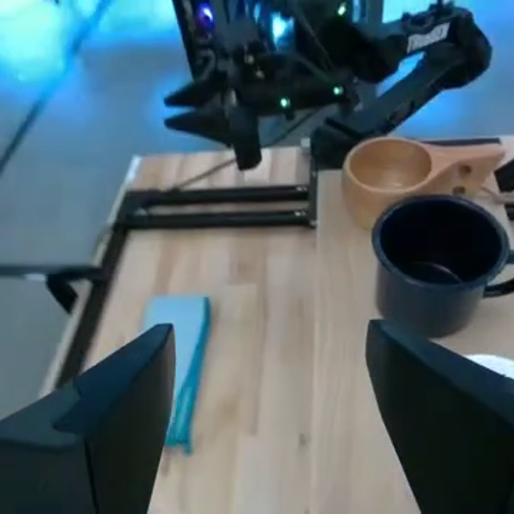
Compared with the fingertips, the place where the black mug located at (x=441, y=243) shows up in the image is higher.
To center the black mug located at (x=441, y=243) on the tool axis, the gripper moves 18.1 cm right and 6.9 cm down.
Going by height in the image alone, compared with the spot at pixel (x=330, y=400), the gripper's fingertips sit higher.
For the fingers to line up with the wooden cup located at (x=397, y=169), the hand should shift 17.3 cm right.
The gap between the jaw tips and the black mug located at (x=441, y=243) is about 35.4 cm.
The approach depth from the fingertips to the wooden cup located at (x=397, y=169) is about 40.4 cm.
